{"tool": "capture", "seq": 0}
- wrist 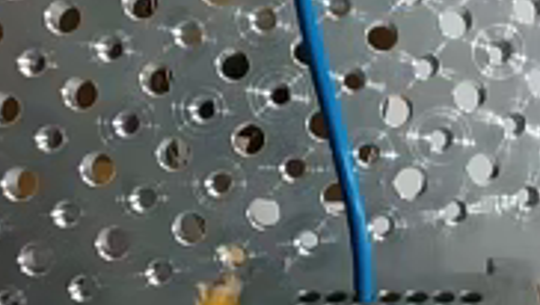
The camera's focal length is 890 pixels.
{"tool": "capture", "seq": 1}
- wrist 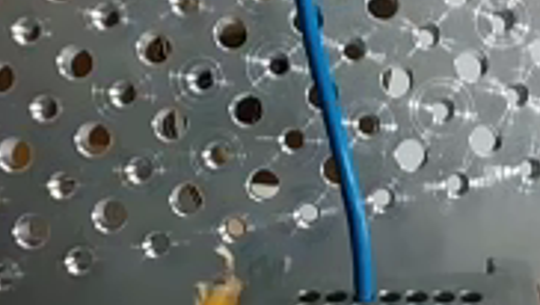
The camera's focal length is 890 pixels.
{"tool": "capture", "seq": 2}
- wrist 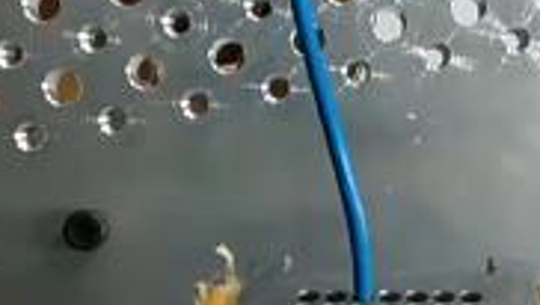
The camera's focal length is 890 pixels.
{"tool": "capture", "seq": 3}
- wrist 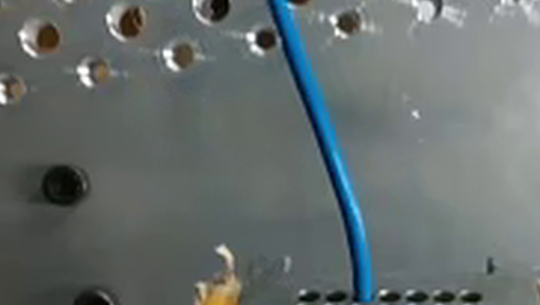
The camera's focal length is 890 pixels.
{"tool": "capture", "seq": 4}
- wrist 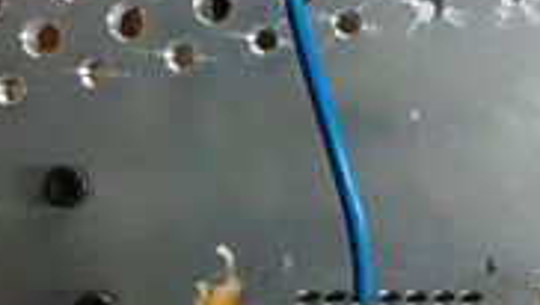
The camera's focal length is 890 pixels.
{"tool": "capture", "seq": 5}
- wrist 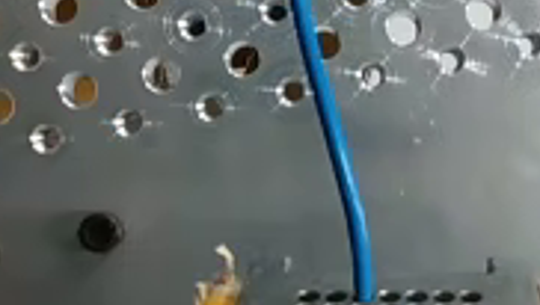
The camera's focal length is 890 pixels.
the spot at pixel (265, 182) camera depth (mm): 221
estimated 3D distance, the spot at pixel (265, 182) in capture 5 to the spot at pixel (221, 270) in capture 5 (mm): 25
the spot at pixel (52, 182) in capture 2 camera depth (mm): 224
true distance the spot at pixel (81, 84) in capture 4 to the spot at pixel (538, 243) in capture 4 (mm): 116
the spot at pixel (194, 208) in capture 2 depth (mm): 222
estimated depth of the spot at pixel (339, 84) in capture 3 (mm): 214
